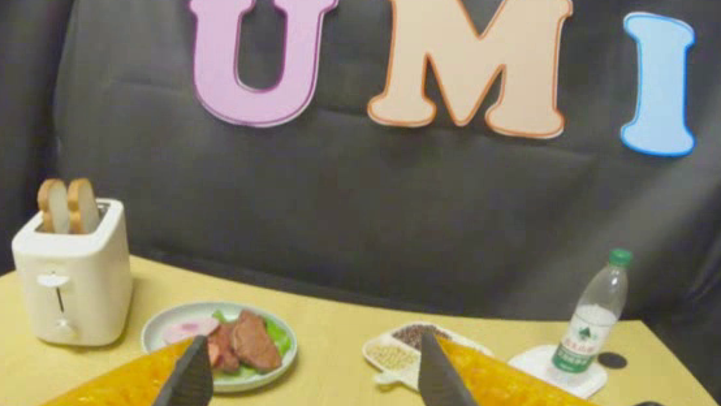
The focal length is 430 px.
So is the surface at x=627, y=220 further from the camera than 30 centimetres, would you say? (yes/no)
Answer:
Yes
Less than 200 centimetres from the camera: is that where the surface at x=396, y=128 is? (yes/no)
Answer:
Yes
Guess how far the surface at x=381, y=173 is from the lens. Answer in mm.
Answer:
The surface at x=381, y=173 sits about 777 millimetres away.
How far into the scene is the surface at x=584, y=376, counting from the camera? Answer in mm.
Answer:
Close to 505 millimetres.
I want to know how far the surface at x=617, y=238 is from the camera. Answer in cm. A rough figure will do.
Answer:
About 72 centimetres.
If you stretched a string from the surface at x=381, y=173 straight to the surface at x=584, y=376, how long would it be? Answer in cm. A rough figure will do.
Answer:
Estimated: 53 centimetres.
